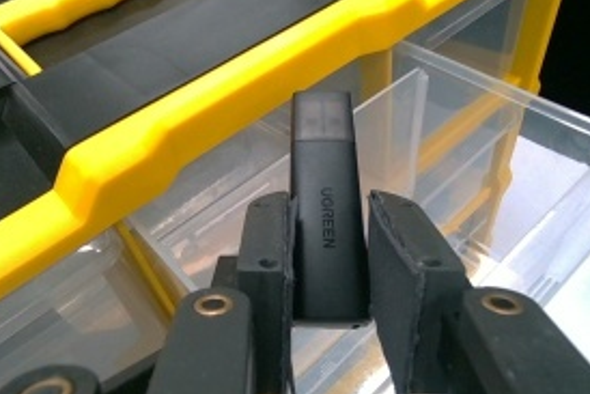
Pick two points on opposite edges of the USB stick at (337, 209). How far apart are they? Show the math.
Real span ~ 1.3 cm
Edges: (298, 210), (360, 209)
Span in pixels = sqrt((360 - 298)**2 + (210 - 209)**2) = 62 px
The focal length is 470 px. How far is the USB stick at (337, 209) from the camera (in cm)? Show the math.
Distance from the camera = focal length * real span / span in pixels = 470 * 1.3 / 62 = 9.9 cm
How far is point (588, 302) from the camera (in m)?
0.401
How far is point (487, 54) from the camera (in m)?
0.253
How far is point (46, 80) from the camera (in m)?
0.151
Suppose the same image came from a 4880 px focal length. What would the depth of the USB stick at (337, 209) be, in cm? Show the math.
Distance from the camera = focal length * real span / span in pixels = 4880 * 1.3 / 62 = 102.3 cm
